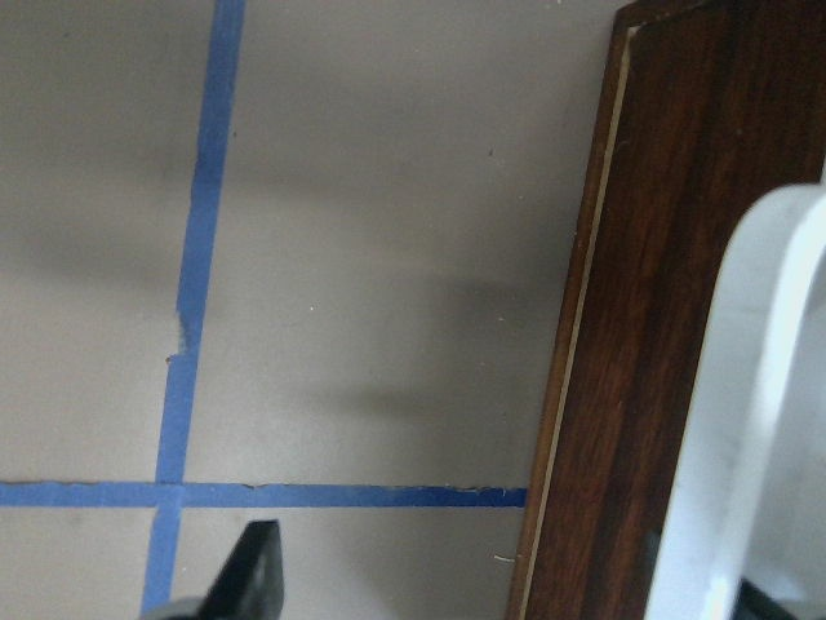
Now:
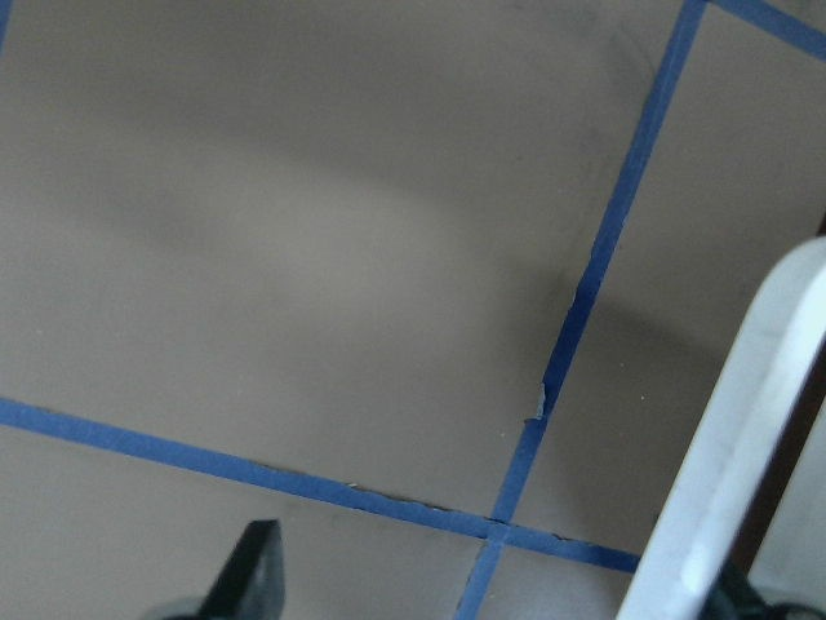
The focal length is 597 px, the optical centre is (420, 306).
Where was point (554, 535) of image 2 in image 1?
[243, 485]
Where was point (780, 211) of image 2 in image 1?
[423, 72]
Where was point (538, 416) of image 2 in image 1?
[183, 351]
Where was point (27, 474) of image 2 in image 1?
out of view
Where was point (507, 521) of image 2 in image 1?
[179, 480]
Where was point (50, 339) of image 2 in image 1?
out of view
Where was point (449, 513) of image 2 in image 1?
[97, 486]
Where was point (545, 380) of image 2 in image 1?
[180, 308]
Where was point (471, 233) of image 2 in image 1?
[25, 138]
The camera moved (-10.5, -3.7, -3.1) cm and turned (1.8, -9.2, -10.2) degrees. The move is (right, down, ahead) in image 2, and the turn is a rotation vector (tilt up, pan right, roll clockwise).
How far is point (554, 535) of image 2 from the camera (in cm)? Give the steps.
Same point in image 1: (243, 485)
Lens distortion: small
Corrected for the turn = (243, 485) rotated by (-1.8, 9.2, 10.2) degrees = (313, 473)
Shift in x = 313 − 554 = -241 px
Pixels from centre = 313 − 420 = -107 px
Depth = (focal length × move right − pixels from centre × move ahead) ÷ shift = (597 × (-10.5) − (-107) × (-3.1)) ÷ (-241) = (-6268.5 − 331.7) ÷ (-241) = -6600.2 ÷ (-241) = 27.4 cm
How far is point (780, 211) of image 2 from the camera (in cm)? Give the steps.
Same point in image 1: (423, 72)
Lens distortion: small
Corrected for the turn = (423, 72) rotated by (-1.8, 9.2, 10.2) degrees = (559, 102)
Shift in x = 559 − 780 = -221 px
Pixels from centre = 559 − 420 = 139 px
Depth = (focal length × move right − pixels from centre × move ahead) ÷ shift = (597 × (-10.5) − 139 × (-3.1)) ÷ (-221) = (-6268.5 − (-430.9)) ÷ (-221) = -5837.6 ÷ (-221) = 26.4 cm
